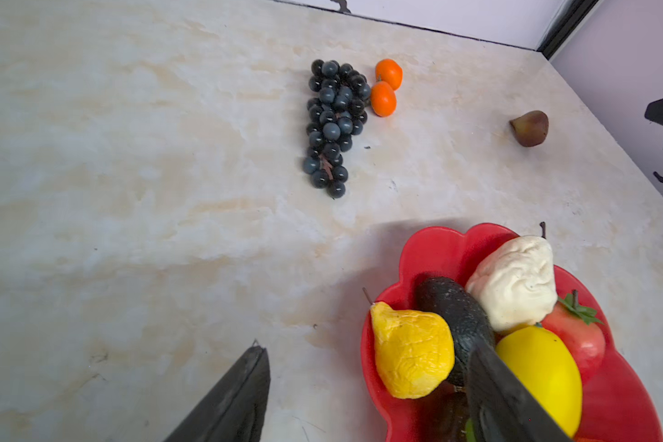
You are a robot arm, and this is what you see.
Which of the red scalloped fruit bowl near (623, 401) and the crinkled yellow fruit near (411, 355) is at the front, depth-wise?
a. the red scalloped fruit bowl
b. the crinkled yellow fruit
b.
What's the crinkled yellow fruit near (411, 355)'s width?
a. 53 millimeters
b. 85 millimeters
a.
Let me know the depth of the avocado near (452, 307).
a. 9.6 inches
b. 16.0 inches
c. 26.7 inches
a.
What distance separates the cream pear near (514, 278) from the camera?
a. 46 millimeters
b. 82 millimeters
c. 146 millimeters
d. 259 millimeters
d.
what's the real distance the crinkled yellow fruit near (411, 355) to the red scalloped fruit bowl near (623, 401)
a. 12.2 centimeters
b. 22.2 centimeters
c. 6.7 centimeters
b.
